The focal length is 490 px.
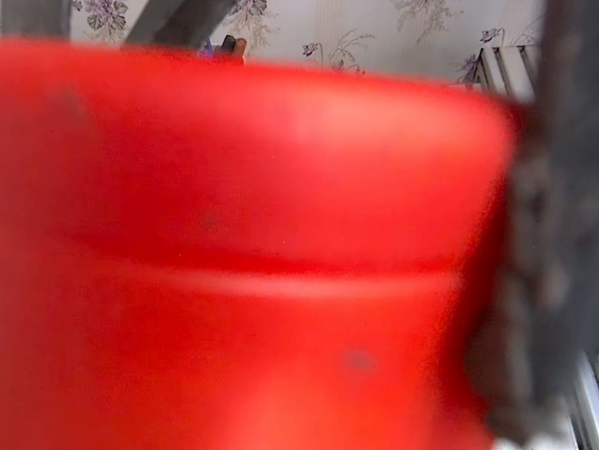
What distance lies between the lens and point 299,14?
2.303 feet

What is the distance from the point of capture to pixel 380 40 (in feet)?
2.42

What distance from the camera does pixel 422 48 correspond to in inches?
29.53

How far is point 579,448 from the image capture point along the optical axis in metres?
0.45

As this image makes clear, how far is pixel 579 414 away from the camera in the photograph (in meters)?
0.47
